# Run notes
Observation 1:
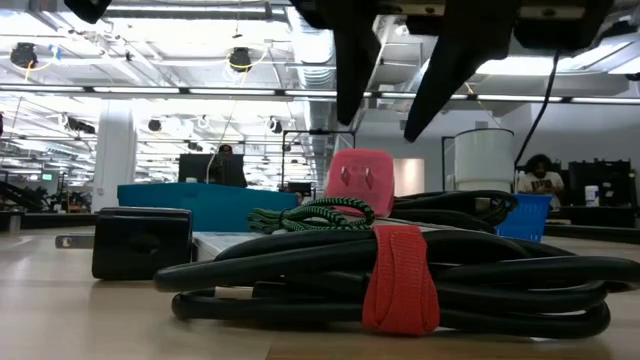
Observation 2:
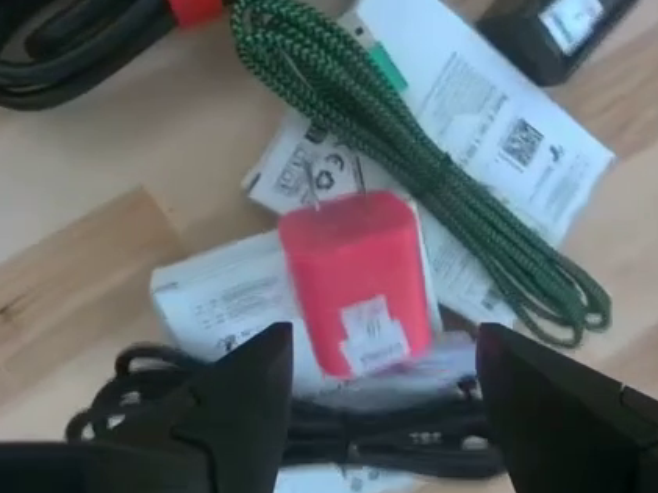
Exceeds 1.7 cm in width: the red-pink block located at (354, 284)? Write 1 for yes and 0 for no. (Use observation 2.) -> 1
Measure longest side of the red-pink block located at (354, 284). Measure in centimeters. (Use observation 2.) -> about 4.7 cm
